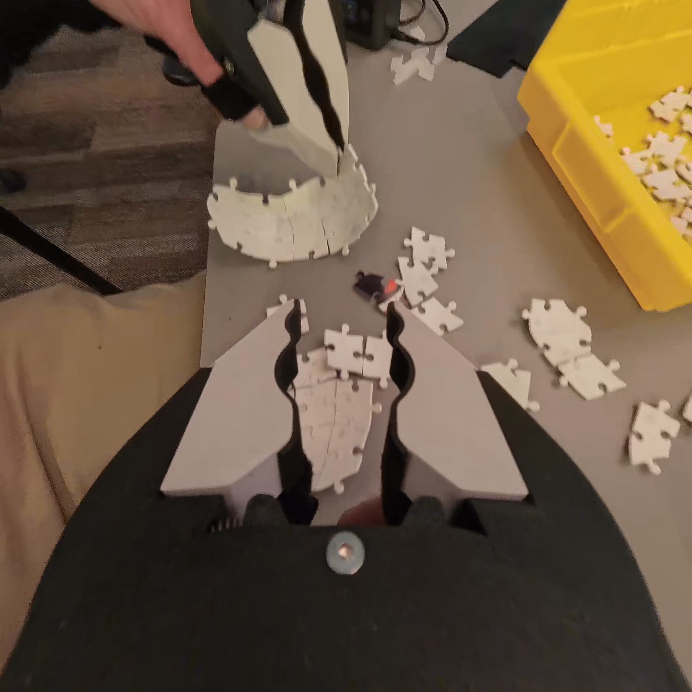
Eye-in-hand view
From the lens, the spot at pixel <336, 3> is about 0.176 m away.
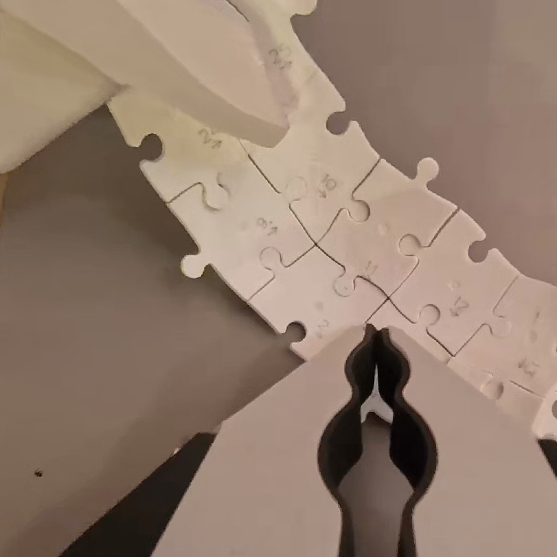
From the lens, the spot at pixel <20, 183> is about 0.176 m away.
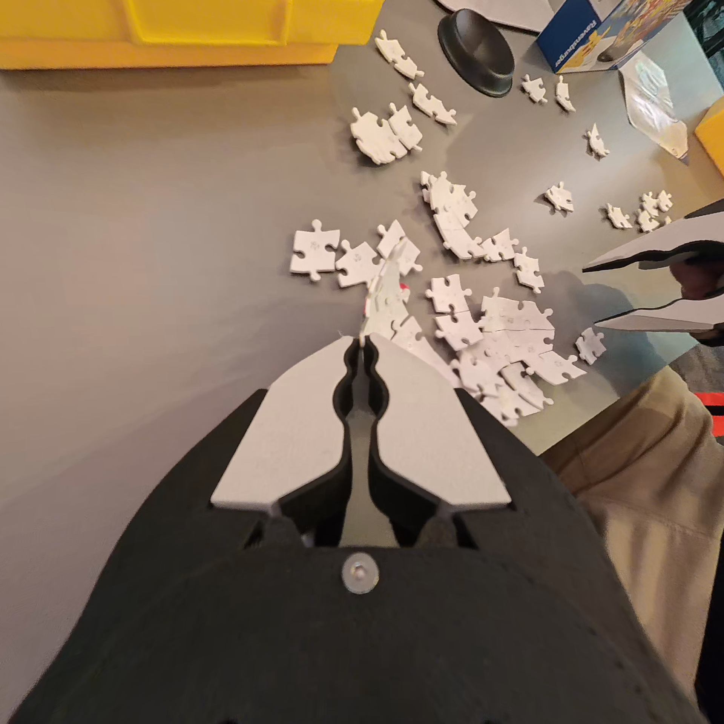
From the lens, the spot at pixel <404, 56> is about 0.254 m away.
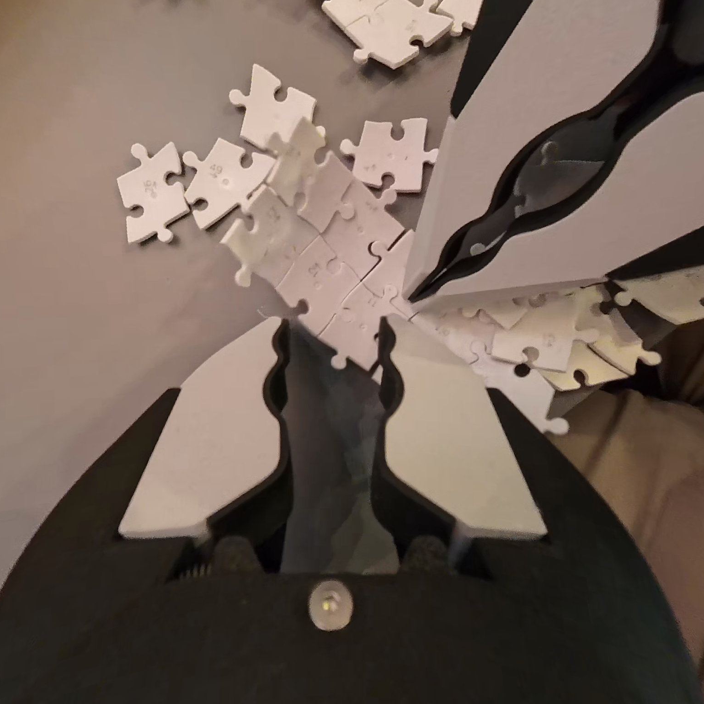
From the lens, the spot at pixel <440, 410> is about 0.087 m away.
